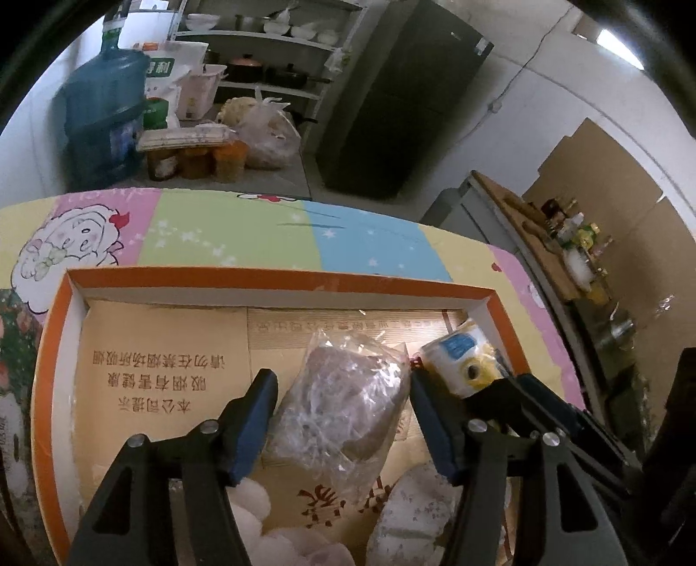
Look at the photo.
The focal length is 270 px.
From the viewpoint of this shot, is pixel 296,300 under 0.084 m away? no
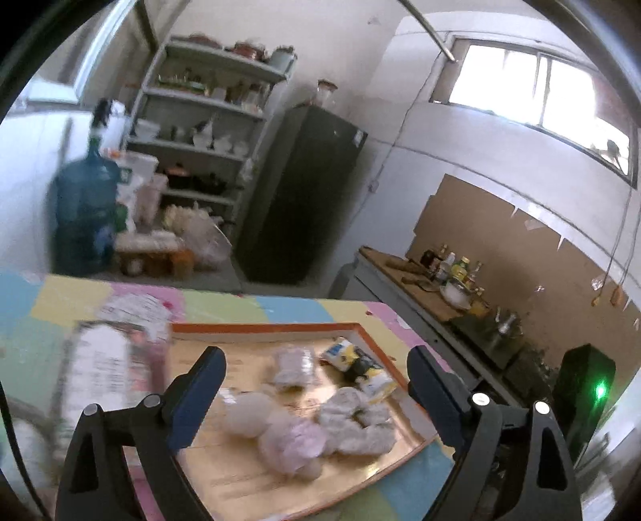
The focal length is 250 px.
From the viewpoint of this shot, is pixel 285,291 under 3 m away? yes
